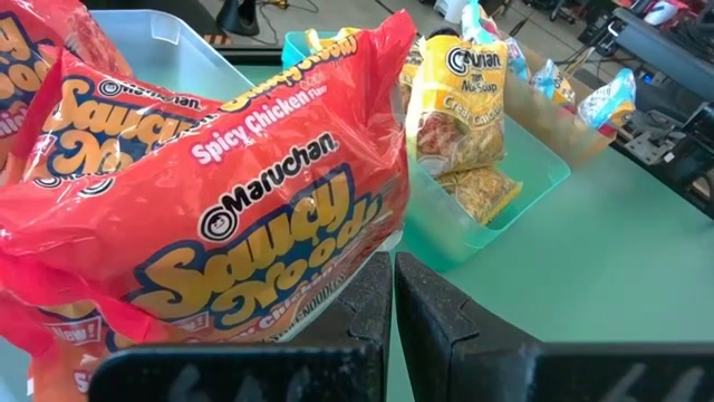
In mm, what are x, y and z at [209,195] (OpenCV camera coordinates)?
(-41, -2, 97)

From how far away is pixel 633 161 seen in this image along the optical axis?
0.626m

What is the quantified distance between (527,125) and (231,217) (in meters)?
0.505

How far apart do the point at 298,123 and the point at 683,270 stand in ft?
1.766

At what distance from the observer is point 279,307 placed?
142 mm

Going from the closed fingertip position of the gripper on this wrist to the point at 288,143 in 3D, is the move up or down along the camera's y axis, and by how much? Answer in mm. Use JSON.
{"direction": "up", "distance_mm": 38}

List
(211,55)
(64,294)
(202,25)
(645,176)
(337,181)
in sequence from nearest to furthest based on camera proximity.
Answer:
(64,294) < (337,181) < (211,55) < (645,176) < (202,25)

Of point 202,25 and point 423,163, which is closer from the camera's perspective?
point 423,163

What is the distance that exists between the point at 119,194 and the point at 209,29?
2.234 meters

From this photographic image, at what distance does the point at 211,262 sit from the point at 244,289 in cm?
2.0

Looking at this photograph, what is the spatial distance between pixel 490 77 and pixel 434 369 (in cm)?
31.0

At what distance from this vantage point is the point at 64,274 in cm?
9.0

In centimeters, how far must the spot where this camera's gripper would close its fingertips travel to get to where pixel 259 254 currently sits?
4.2

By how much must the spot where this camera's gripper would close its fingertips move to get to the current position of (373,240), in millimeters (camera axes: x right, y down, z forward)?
(-4, -2, 65)

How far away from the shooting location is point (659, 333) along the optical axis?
34.2 centimetres

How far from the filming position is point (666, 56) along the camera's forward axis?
0.836 metres

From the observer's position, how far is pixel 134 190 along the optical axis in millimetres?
90

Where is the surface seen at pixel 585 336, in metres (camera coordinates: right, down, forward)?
(0.191, 0.112, 0.304)

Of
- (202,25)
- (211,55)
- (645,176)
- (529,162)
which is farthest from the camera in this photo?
(202,25)

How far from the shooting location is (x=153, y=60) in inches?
11.03

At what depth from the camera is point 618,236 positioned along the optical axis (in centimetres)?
43.6

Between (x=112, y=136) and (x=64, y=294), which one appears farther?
(x=112, y=136)

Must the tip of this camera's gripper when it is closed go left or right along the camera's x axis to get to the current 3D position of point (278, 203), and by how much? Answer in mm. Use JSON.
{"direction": "left", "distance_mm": 35}

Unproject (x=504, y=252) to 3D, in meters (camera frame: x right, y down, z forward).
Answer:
(0.135, 0.045, 0.337)

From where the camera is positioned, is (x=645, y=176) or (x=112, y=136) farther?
(x=645, y=176)

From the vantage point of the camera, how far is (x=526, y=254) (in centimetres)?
34.8

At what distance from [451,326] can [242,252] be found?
0.069m
